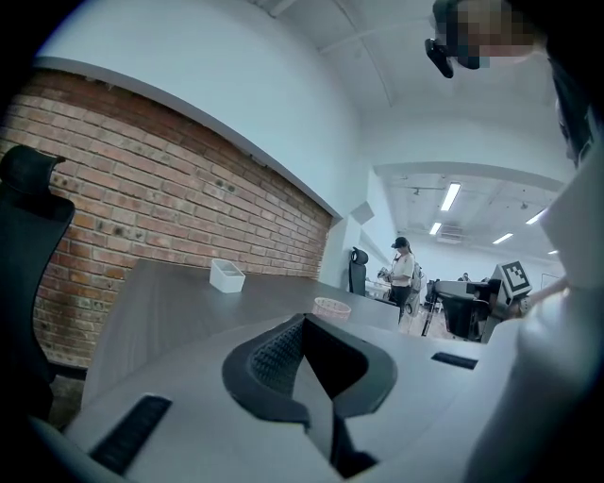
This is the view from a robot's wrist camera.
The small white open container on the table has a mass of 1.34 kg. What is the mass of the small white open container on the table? 1.34 kg
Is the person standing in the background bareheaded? No, that person is wearing a dark cap.
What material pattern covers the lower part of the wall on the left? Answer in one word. Brick
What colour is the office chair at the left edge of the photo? Black
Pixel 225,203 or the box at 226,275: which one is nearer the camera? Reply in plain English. The box at 226,275, it seems.
